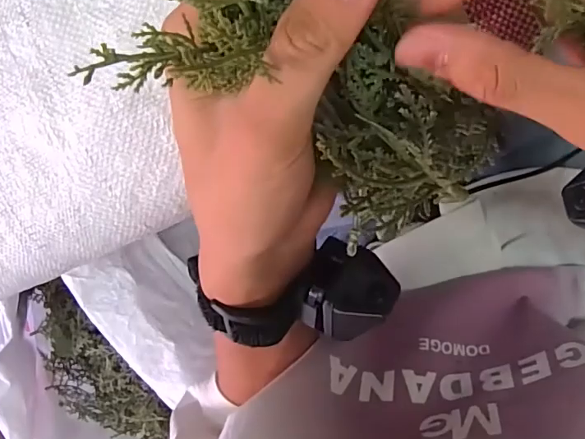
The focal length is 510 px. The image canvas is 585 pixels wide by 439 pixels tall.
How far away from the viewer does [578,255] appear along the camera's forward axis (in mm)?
345

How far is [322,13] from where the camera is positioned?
120 mm

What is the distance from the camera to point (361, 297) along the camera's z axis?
0.214 metres

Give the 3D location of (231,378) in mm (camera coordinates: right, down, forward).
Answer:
(-41, 98, 303)

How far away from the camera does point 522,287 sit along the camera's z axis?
329 mm

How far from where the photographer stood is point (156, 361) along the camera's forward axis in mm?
428

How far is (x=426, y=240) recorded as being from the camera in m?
0.339

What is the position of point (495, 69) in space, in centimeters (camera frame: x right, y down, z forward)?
(5.6, -4.2, 12.8)

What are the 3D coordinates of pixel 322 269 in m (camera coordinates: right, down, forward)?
(0.014, 0.023, 0.232)

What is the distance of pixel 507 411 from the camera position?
243 millimetres

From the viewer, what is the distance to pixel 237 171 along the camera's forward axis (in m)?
0.157

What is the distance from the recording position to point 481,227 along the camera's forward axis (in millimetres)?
343
